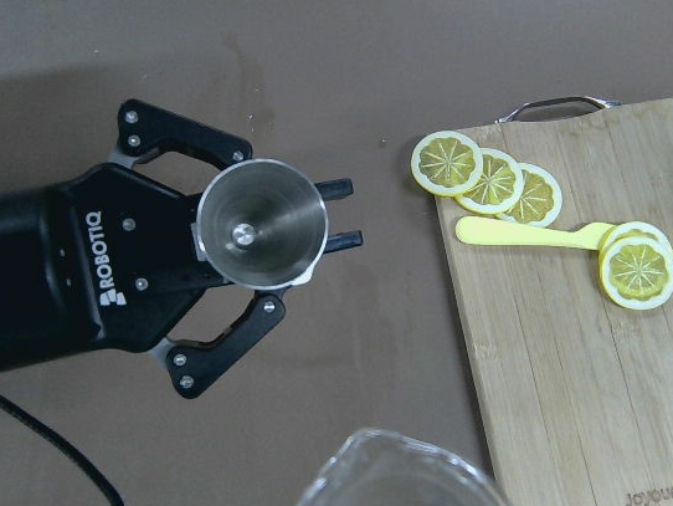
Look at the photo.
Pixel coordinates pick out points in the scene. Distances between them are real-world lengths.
The Euclidean distance from the spot at pixel (160, 296) to the spot at pixel (546, 78) measures 431 millimeters.
From the lens, the spot at pixel (34, 59) is about 528 millimeters away.
As for the spot at pixel (90, 394) and the spot at pixel (160, 296), the farther away is the spot at pixel (90, 394).
